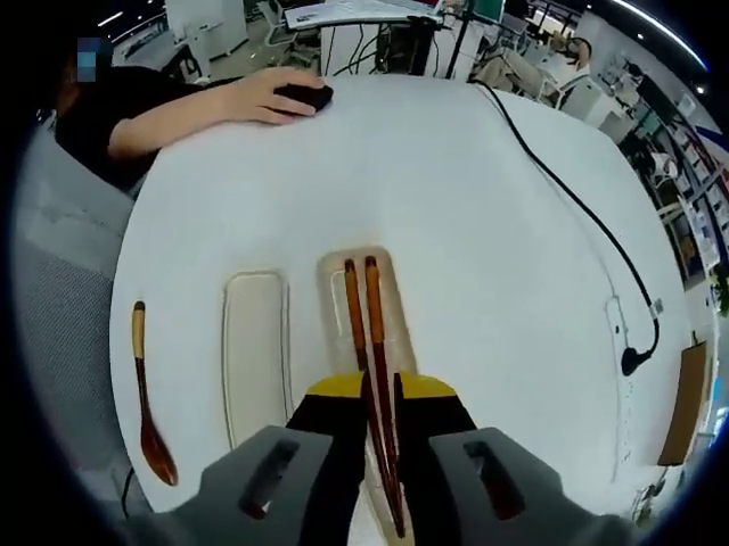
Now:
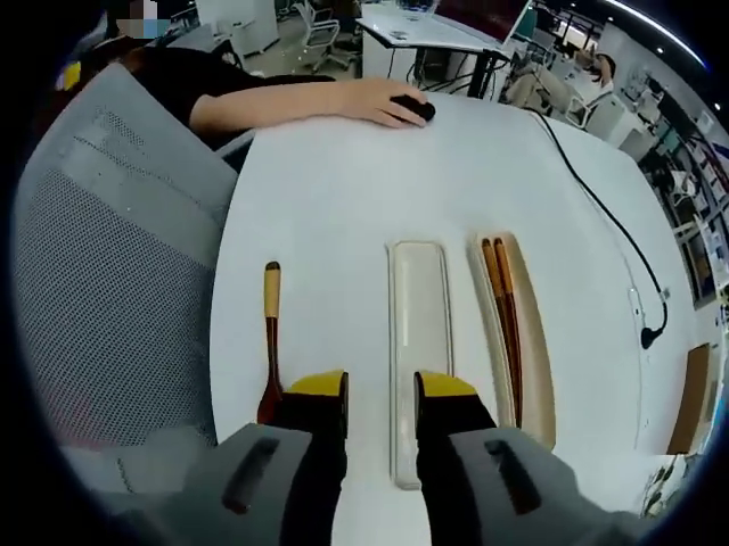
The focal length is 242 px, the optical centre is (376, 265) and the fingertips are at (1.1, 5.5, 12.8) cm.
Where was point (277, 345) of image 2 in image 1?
[146, 387]
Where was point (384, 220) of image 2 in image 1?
[249, 239]
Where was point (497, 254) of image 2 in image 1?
[366, 281]
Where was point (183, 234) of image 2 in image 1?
[96, 257]
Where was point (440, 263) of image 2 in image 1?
[280, 295]
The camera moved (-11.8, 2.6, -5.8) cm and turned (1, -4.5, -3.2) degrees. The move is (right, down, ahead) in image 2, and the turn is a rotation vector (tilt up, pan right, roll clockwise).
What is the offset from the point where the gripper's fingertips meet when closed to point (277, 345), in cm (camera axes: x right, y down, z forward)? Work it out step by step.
Same point in image 1: (146, 387)
Lens distortion: too large to triangulate
Depth by eye ~ 19.3 cm
Right of the camera ~ -8.8 cm
Down from the camera ~ 7.1 cm
Offset = (right, down, depth) - fingertips = (-8.8, 7.1, 19.3) - (1.1, 5.5, 12.8) = (-9.9, 1.6, 6.5) cm
Between the fingers? no
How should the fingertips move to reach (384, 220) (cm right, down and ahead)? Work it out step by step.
Same point in image 1: (249, 239)
Lens distortion: too large to triangulate
Depth by eye ~ 24.8 cm
Right of the camera = (x - centre x) * depth / focal length = (384 - 376) * 24.8 / 242 = 0.8 cm
Down from the camera = (y - centre y) * depth / focal length = (220 - 265) * 24.8 / 242 = -4.6 cm
Offset = (right, down, depth) - fingertips = (0.8, -4.6, 24.8) - (1.1, 5.5, 12.8) = (-0.3, -10.1, 12.0) cm
Between the fingers? no
